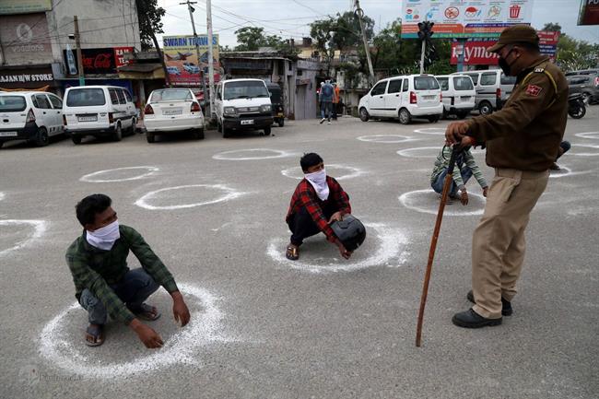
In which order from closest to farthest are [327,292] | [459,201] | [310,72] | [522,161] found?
[522,161] → [327,292] → [459,201] → [310,72]

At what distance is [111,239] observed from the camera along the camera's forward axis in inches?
114

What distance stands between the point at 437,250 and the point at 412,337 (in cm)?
166

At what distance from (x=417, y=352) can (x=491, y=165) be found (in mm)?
1372

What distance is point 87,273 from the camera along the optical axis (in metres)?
2.79

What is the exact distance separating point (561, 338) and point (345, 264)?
6.07 feet

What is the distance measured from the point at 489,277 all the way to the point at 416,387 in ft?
3.26

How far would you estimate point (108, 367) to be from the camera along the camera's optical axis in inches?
107

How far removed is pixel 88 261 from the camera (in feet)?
9.37

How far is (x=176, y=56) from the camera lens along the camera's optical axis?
1067 inches

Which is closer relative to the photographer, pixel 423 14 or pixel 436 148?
pixel 436 148

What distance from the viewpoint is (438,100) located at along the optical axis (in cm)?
1574

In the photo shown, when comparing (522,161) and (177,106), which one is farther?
(177,106)

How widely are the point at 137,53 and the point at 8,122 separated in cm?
1628

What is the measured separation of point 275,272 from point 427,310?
1.43m

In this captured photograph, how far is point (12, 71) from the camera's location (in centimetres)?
2603

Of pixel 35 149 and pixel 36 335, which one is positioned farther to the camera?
pixel 35 149

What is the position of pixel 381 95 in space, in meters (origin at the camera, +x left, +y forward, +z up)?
(-3.27, 17.14, 4.18)

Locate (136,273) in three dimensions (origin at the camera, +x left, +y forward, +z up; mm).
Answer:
(1214, 3189, -550)

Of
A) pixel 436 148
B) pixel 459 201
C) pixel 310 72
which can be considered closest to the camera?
pixel 459 201

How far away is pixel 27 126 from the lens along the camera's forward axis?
41.4 feet

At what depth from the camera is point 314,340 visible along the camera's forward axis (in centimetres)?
292

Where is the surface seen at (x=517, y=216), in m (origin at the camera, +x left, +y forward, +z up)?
(-1.48, 2.91, -0.11)
